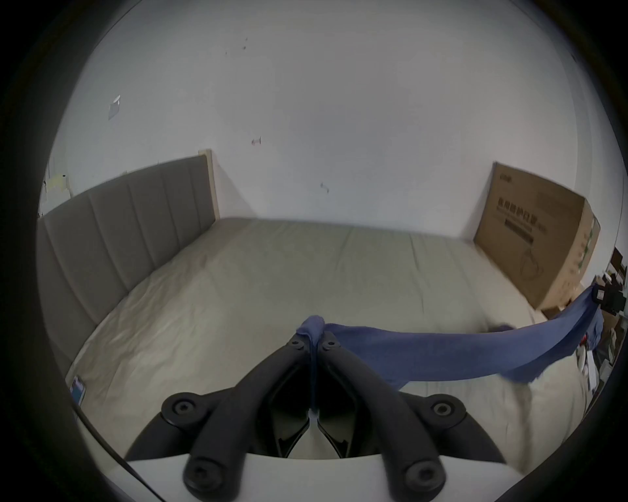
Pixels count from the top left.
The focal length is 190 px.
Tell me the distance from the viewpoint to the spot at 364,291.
I'd say 47.4 cm.
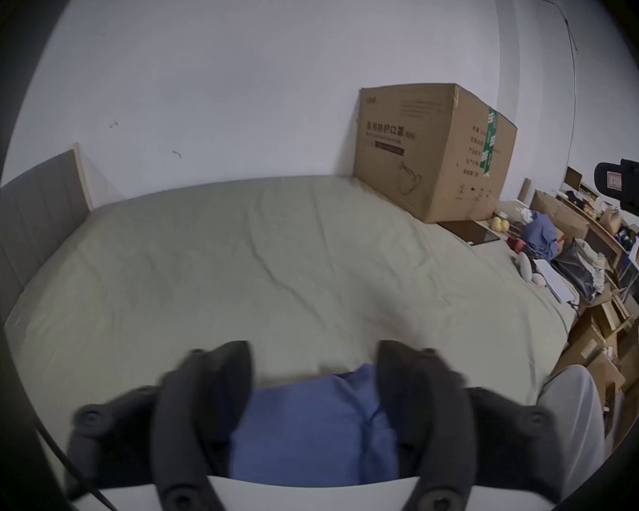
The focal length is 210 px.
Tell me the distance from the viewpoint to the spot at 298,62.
I'd say 70.4 cm.
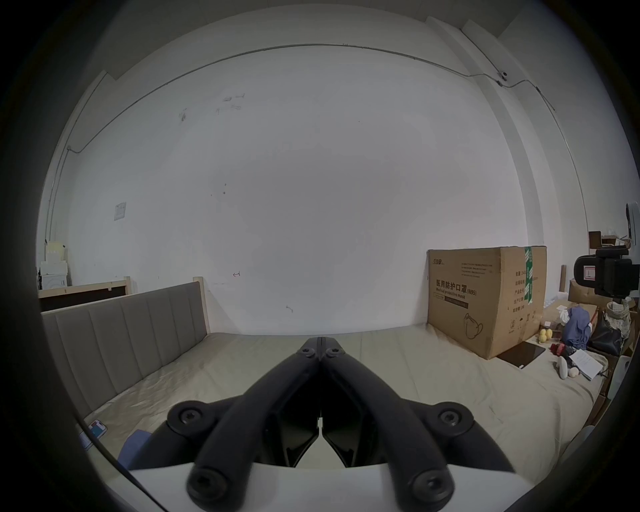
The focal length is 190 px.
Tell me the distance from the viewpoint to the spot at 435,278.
I'd say 105.3 cm.
